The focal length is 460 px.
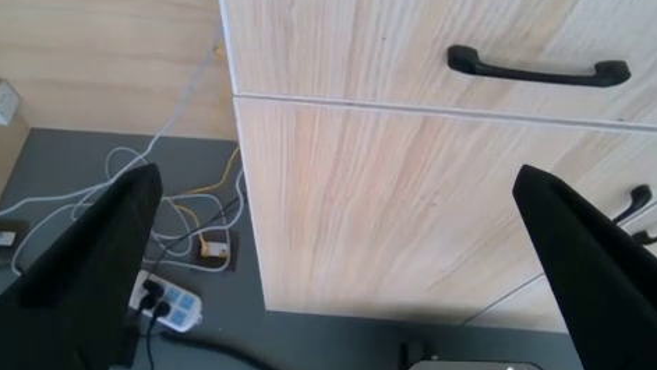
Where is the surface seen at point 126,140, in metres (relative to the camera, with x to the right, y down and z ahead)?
(-0.509, -0.113, 1.160)

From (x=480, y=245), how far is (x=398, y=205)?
159 millimetres

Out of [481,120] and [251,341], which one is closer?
[481,120]

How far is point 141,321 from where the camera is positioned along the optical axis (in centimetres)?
97.0

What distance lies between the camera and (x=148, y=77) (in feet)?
3.276

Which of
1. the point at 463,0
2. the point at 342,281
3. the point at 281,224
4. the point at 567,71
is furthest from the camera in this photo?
the point at 342,281

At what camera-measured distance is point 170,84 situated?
1.019 meters

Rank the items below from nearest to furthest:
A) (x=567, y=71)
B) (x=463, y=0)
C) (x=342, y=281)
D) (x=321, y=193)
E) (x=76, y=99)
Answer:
(x=463, y=0) → (x=567, y=71) → (x=321, y=193) → (x=342, y=281) → (x=76, y=99)

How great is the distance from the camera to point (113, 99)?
106.6cm

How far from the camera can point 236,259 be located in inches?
41.56

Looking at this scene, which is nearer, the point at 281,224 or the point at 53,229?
the point at 281,224

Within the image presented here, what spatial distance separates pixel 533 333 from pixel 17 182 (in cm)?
123.4

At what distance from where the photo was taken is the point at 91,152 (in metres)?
1.135

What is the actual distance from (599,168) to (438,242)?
224 mm

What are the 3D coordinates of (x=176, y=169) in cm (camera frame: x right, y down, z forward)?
(-37.2, -3.8, 113.2)

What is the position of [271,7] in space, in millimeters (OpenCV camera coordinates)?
(-37, -115, 304)

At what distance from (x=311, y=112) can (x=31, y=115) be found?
1024 millimetres

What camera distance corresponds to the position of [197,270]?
1.033 meters

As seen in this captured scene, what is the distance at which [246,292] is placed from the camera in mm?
1026

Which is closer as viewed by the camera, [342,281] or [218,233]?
[342,281]

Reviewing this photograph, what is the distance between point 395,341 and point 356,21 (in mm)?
837

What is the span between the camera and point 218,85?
1018 millimetres

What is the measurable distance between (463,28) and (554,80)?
0.246ft
